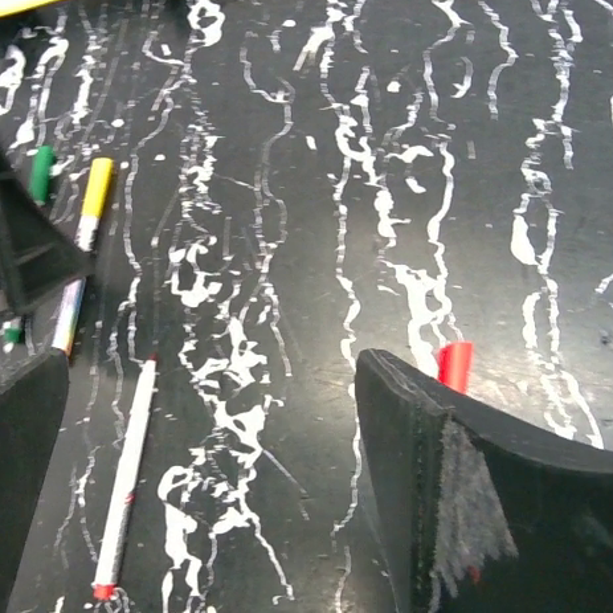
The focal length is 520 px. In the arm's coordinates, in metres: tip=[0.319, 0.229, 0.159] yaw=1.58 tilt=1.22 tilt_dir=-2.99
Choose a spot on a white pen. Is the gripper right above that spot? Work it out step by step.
White pen: at (113, 543)
Where the gripper would land: (308, 408)
Error right in the picture: about -0.109 m
Error up in the picture: about -0.070 m
Picture right, in the arm's axes = (cos(yaw), sin(yaw)) = (cos(1.58), sin(1.58)) = (-0.009, 1.000)
Picture up, in the arm's axes = (-sin(yaw), cos(yaw)) = (-1.000, -0.009)
Move = error right * picture right + error up * picture up = -0.109 * (-0.009, 1.000) + (-0.070) * (-1.000, -0.009) = (0.071, -0.108) m
Goal = tip + move = (0.319, 0.229) + (0.071, -0.108) = (0.390, 0.121) m
Distance to move = sqrt(0.071^2 + (-0.108)^2) = 0.129 m
Lined up (within 0.02 m)? 0.129 >= 0.02, so no
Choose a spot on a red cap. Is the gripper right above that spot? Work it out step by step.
Red cap: at (454, 358)
Where the gripper would land: (308, 408)
Error right in the picture: about 0.075 m
Error up in the picture: about 0.020 m
Picture right, in the arm's axes = (cos(yaw), sin(yaw)) = (cos(1.58), sin(1.58)) = (-0.009, 1.000)
Picture up, in the arm's axes = (-sin(yaw), cos(yaw)) = (-1.000, -0.009)
Move = error right * picture right + error up * picture up = 0.075 * (-0.009, 1.000) + 0.020 * (-1.000, -0.009) = (-0.021, 0.075) m
Goal = tip + move = (0.319, 0.229) + (-0.021, 0.075) = (0.298, 0.304) m
Distance to move = sqrt((-0.021)^2 + 0.075^2) = 0.078 m
Lined up (within 0.02 m)? 0.078 >= 0.02, so no
